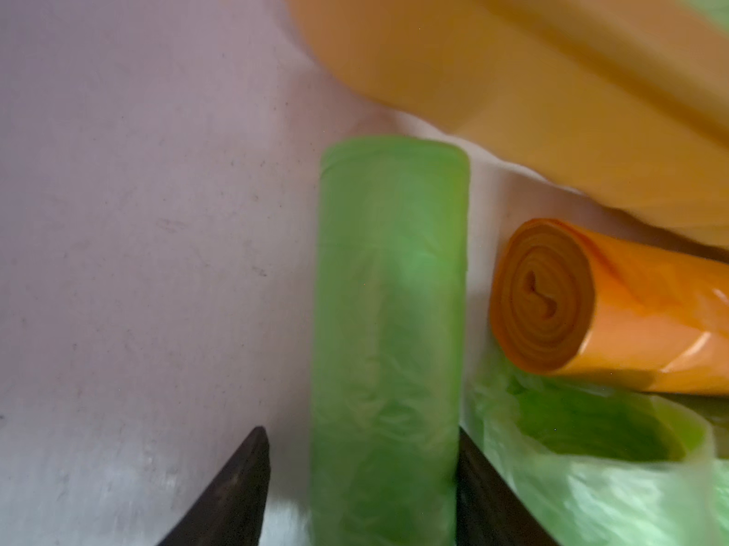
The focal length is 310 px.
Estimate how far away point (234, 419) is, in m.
0.097
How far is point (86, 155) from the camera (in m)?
0.087
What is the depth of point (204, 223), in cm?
9.5
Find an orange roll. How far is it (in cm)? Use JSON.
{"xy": [613, 312], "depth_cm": 8.0}
